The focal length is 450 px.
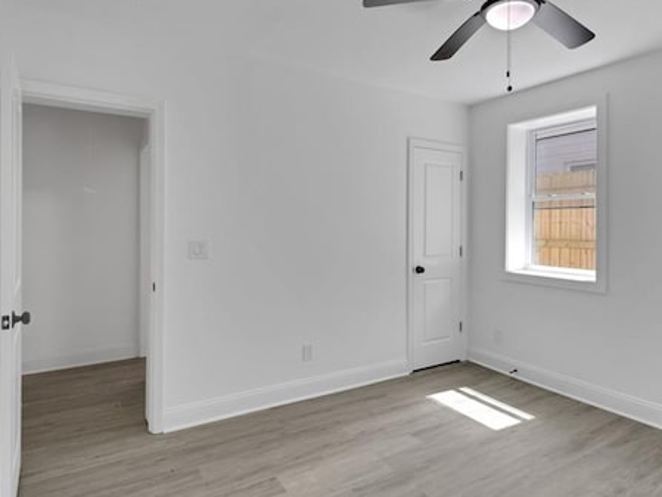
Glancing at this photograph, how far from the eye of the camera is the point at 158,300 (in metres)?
3.04

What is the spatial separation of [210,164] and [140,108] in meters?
0.53

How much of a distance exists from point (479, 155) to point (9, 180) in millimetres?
3623

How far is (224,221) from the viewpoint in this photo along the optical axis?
3211mm

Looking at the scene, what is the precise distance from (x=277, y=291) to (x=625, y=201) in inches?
102

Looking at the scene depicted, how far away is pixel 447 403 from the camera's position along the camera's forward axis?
3.43m

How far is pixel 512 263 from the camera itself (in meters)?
4.04

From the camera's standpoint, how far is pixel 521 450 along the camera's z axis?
8.81 ft

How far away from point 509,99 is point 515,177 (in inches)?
27.6

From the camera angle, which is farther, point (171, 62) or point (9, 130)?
point (171, 62)

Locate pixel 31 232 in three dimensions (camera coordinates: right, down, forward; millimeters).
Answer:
(-2689, -159, 4350)

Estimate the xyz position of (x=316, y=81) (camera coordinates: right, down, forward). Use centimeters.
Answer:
(-11, -130, 350)

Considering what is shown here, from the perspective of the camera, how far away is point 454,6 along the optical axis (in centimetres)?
234

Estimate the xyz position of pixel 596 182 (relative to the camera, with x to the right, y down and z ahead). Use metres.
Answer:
(2.04, -0.51, 3.31)

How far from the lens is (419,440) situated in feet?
9.41

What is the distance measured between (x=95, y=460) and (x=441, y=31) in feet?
10.5

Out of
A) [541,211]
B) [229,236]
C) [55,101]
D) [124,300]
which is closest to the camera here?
[55,101]

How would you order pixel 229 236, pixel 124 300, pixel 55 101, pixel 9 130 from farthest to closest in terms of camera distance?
pixel 124 300 → pixel 229 236 → pixel 55 101 → pixel 9 130

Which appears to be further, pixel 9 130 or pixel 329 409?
pixel 329 409

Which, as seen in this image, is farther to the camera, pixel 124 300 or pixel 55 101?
pixel 124 300

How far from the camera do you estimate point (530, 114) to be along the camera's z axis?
146 inches

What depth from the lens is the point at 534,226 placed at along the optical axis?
4049mm

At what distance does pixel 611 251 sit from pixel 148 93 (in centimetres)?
336
